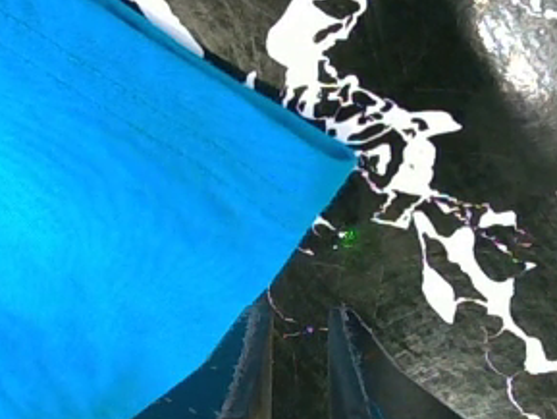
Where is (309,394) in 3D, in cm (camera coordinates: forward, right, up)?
(19.1, 0.8, -4.7)

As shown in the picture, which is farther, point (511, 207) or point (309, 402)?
point (309, 402)

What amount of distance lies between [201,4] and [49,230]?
6.4 centimetres

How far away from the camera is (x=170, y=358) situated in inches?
7.38

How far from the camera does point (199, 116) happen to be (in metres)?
0.155

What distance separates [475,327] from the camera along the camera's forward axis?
0.575ft

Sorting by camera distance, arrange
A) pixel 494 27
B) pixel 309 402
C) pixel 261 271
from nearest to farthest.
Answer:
1. pixel 494 27
2. pixel 261 271
3. pixel 309 402

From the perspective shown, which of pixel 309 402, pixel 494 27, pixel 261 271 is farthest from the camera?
pixel 309 402

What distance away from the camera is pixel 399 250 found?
0.168 metres

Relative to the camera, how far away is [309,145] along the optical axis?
157 mm

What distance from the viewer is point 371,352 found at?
0.117 meters

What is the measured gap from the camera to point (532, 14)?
140mm

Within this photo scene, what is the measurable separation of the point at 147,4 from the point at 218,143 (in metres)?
0.031

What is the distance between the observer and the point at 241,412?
9.2 centimetres

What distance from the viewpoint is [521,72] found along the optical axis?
5.72 inches

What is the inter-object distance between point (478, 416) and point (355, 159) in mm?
78

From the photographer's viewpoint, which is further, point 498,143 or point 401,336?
point 401,336

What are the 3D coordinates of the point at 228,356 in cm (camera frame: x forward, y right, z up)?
(11.6, -0.8, -2.2)

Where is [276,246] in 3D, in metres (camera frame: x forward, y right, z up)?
(0.169, 0.000, -0.008)

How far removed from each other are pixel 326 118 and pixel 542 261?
0.058 m

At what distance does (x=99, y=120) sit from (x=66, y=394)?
7.8 cm

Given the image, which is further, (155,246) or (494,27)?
(155,246)

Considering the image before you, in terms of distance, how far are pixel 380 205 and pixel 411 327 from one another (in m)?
0.033
